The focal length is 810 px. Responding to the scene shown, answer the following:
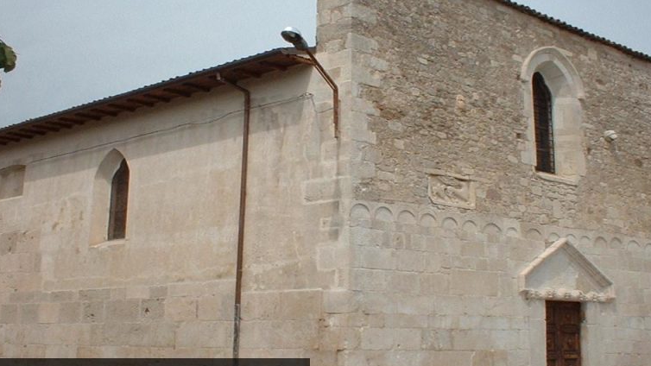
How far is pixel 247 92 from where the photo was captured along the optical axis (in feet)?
39.6

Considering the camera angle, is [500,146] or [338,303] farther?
[500,146]

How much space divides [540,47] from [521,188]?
267 centimetres

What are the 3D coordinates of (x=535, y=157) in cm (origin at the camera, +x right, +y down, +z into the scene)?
(345, -42, 1332)

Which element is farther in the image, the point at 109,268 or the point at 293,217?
the point at 109,268

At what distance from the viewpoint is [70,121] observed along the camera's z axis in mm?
14979

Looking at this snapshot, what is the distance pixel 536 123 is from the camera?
13950mm

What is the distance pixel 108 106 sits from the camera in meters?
13.9

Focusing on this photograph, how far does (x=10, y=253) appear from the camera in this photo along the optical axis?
15.9 metres

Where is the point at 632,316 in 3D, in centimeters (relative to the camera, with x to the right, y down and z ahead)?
(526, 229, 1390)

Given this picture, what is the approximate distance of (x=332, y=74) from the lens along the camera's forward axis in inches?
436

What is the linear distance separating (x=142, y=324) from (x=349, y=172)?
4542 millimetres

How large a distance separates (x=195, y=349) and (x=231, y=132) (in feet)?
10.7

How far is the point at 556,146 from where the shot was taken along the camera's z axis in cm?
1398

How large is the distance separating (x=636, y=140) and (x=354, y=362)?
306 inches

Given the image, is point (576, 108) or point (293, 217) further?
point (576, 108)

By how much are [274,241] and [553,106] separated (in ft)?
19.4

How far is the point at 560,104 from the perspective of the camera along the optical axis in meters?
14.2

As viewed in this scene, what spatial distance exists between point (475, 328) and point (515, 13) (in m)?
5.36

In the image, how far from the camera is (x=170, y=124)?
13417 millimetres

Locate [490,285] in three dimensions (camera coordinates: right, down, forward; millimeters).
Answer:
(2432, 1504, 11950)
